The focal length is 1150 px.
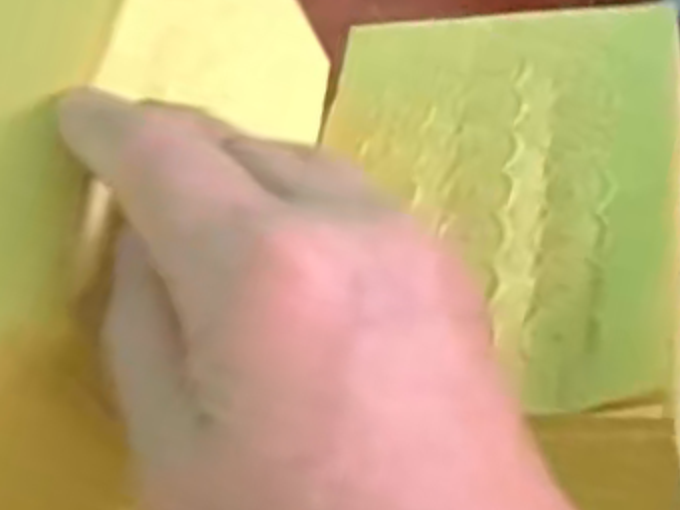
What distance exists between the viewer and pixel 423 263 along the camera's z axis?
226 mm

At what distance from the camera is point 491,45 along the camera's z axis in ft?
1.32

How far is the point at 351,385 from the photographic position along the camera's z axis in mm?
203

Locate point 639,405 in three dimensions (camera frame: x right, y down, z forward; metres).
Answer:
(0.080, 0.039, 0.302)

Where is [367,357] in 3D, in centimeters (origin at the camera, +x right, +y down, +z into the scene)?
(0.5, 1.8, 20.6)

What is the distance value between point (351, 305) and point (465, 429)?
31mm

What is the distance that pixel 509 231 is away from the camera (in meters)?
0.35

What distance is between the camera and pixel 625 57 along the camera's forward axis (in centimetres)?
37.8

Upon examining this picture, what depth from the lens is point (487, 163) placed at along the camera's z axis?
0.37m

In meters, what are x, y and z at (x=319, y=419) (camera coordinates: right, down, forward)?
(-0.003, 0.028, 0.203)

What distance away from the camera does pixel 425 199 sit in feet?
1.22

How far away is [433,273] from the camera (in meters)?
0.23

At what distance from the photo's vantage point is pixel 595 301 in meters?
0.33
